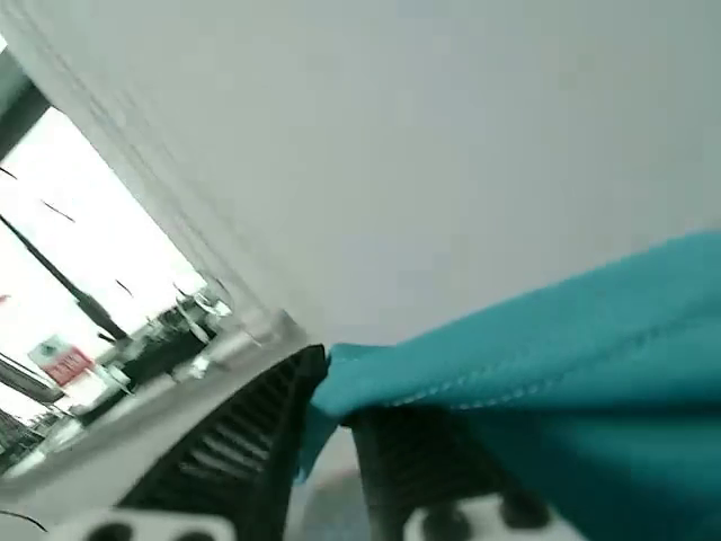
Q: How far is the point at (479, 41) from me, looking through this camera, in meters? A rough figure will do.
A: 0.48
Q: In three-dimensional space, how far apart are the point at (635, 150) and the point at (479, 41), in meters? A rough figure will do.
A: 0.18
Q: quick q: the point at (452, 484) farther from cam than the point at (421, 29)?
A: No
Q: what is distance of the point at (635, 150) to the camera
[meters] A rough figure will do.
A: 0.49
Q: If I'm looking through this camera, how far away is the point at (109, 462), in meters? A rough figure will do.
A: 1.04
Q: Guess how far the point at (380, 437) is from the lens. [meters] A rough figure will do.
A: 0.10
